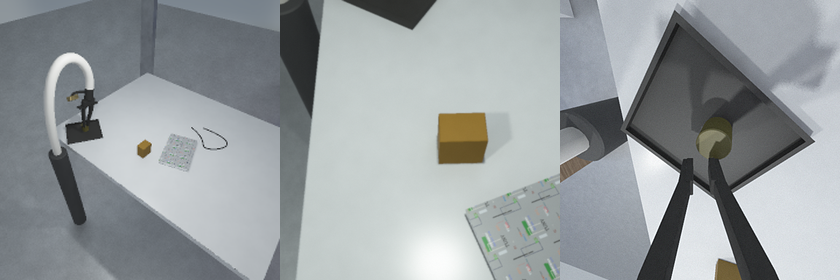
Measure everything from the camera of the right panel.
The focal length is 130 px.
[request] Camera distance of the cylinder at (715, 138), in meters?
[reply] The cylinder at (715, 138) sits about 0.134 m away.
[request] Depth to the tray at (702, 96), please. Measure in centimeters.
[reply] The depth is 15.6 cm.
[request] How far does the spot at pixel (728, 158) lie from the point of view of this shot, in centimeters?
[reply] Roughly 18.7 cm from the viewpoint.
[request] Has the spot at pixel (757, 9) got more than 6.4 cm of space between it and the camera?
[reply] Yes.
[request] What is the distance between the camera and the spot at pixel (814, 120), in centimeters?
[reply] Around 14.5 cm.
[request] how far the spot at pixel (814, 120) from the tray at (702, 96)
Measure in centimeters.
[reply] Around 12.4 cm.
